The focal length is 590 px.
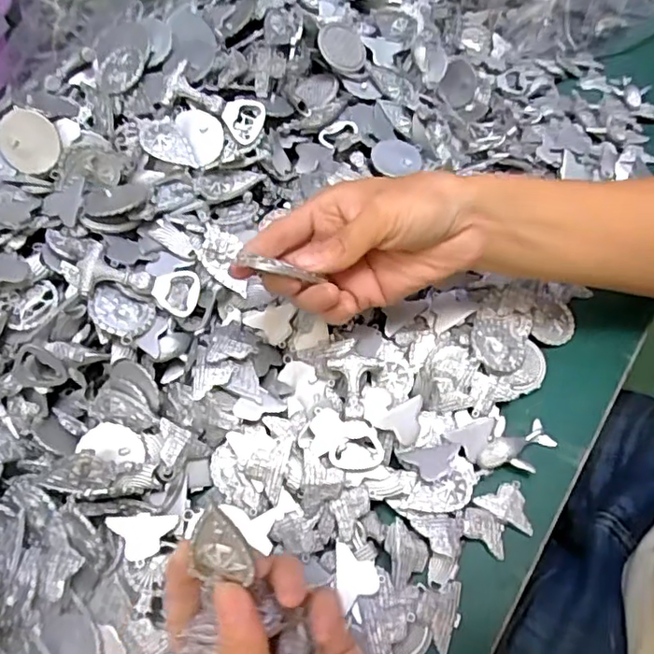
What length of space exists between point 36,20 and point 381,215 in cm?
45.3

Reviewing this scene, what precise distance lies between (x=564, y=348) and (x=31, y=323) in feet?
1.10

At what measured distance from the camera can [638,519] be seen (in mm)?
424

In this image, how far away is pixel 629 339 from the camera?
39.3cm

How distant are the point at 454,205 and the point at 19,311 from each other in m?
0.26

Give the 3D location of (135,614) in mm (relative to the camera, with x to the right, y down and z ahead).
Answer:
(-97, 146, 297)

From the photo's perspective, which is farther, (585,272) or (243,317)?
(243,317)

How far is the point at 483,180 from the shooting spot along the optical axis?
31.9 cm

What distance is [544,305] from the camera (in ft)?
1.32

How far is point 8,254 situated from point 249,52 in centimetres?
22.6

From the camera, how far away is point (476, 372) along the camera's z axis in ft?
1.20

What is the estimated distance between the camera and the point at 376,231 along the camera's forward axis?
302mm

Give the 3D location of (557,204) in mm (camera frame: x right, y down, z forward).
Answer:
(128, -68, 324)

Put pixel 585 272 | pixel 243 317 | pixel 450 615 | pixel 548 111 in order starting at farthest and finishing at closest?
pixel 548 111
pixel 243 317
pixel 585 272
pixel 450 615

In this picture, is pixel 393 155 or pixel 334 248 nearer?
pixel 334 248

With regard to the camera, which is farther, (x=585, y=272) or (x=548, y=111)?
(x=548, y=111)

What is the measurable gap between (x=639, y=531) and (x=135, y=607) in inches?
13.77

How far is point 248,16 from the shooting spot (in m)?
0.45

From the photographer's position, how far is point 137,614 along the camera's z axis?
11.70 inches

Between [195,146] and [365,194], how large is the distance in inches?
5.73

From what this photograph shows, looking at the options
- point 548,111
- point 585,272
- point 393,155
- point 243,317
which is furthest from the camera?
point 548,111

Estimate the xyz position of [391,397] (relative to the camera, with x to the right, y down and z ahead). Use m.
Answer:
(0.040, 0.043, 0.355)

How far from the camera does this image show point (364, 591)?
1.015 feet
